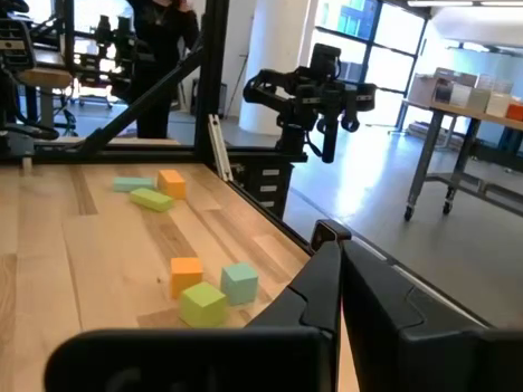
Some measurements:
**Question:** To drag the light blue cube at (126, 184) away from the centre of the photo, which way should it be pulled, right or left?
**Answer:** Left

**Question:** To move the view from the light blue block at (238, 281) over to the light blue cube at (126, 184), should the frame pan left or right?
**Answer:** Left

